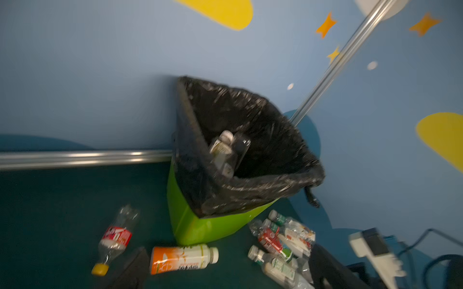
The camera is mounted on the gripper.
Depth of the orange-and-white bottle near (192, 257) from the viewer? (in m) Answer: I'd say 0.445 m.
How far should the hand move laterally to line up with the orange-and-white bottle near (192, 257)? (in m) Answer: 0.097 m left to line up with the orange-and-white bottle near (192, 257).
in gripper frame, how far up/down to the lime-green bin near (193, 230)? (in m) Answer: For the arm to point straight at the lime-green bin near (193, 230), its up/down shift in the end effector's frame is 0.234 m down.
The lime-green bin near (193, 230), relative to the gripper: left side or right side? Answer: Left, I think.
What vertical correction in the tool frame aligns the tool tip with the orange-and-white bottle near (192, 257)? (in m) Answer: Go 0.343 m down.
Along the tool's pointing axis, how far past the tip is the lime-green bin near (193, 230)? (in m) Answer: 0.213 m or so.
